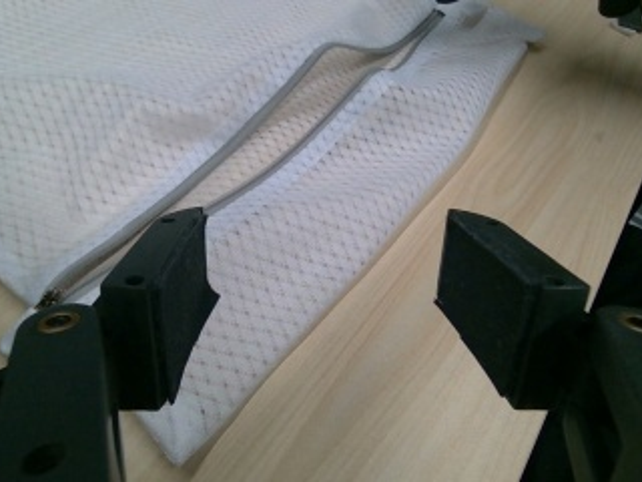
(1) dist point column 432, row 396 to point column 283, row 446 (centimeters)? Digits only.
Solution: 6
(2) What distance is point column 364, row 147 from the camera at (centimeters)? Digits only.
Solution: 24
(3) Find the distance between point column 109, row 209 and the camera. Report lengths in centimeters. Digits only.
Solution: 19
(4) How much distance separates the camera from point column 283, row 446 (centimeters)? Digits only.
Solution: 16
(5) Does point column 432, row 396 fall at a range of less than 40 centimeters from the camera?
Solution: yes
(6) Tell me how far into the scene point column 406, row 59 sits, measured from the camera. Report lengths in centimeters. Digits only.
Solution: 30
